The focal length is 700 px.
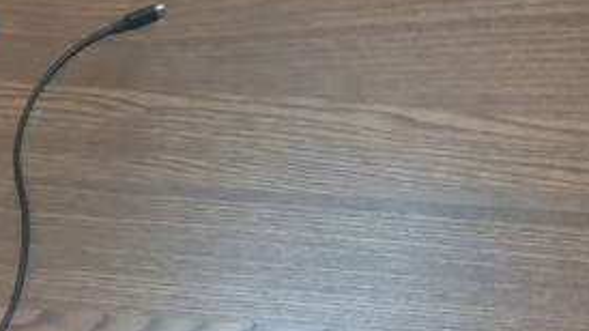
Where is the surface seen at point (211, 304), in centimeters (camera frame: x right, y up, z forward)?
(-5.4, -8.9, 44.3)

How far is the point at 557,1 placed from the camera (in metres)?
0.58

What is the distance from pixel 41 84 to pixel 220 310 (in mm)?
206

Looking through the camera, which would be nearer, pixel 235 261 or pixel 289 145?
pixel 235 261

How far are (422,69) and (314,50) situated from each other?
8.1cm

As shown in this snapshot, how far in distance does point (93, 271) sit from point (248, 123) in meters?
0.15

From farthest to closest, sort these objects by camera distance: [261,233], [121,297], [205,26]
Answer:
[205,26], [261,233], [121,297]

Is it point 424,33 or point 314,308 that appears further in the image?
point 424,33

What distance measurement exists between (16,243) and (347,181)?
22.7cm

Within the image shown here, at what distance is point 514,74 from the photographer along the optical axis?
54.6cm

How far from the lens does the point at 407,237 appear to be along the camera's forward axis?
18.96 inches

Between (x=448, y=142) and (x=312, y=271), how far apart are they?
140 mm

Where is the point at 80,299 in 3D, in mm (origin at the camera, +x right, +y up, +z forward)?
(-137, -86, 432)

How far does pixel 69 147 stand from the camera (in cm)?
47.1

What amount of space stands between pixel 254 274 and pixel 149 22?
20.6cm

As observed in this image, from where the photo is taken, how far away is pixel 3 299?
0.42 metres

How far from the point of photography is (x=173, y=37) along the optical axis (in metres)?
0.52

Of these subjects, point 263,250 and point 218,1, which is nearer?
point 263,250

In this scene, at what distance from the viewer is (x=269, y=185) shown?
0.48 m

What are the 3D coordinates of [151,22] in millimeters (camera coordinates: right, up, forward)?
(-108, 107, 518)

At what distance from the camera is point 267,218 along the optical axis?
472 mm

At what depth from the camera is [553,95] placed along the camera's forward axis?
1.783ft

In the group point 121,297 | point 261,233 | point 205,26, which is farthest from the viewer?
point 205,26
